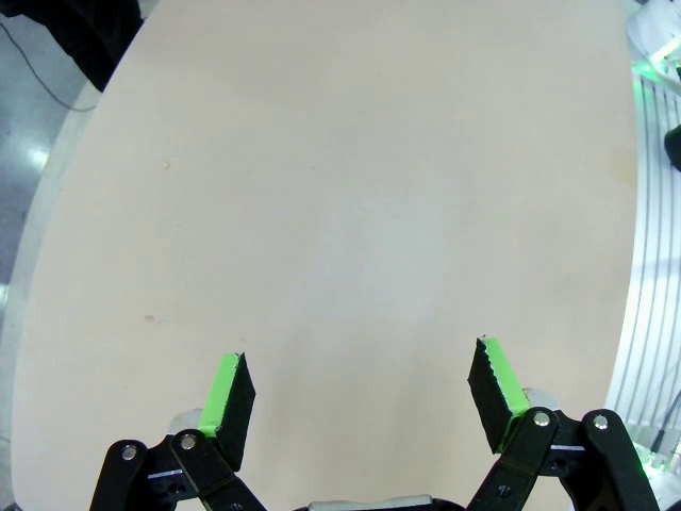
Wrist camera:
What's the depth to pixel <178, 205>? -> 13.4 inches
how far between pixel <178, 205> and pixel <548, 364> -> 14.5 inches
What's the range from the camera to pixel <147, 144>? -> 13.9 inches
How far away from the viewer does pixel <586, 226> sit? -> 12.5 inches
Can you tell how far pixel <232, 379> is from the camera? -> 4.5 inches
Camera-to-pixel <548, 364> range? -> 11.8 inches
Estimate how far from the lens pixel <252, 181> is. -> 13.4 inches
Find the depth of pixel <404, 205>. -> 12.9 inches
